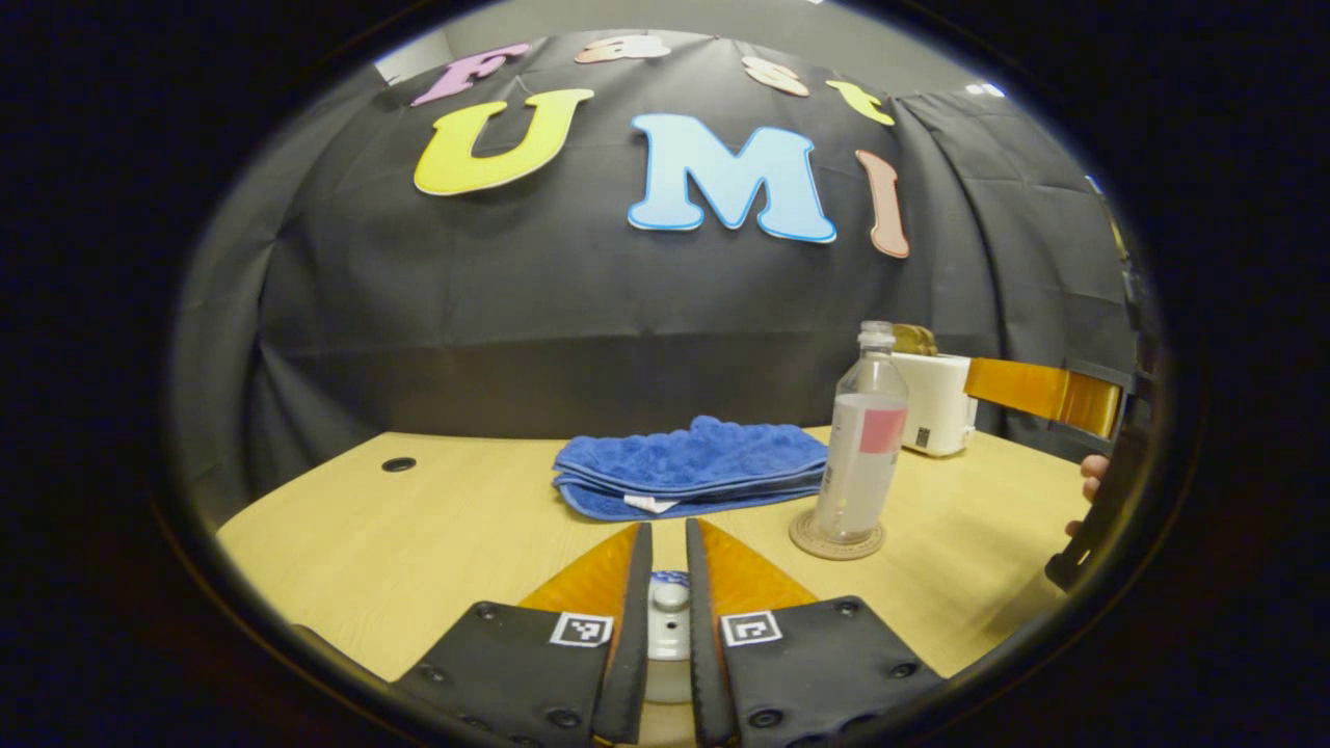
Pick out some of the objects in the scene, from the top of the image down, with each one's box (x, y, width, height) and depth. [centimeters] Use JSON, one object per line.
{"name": "blue letter M", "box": [628, 113, 207, 130], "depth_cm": 45.6}
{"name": "clear plastic bottle", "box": [813, 321, 95, 223], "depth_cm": 20.0}
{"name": "white toaster", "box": [892, 353, 86, 103], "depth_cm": 34.7}
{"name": "blue towel", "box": [554, 416, 272, 80], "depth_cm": 38.7}
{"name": "blue towel", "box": [559, 484, 259, 38], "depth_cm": 29.9}
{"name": "round cork coaster", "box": [789, 509, 96, 51], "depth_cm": 25.3}

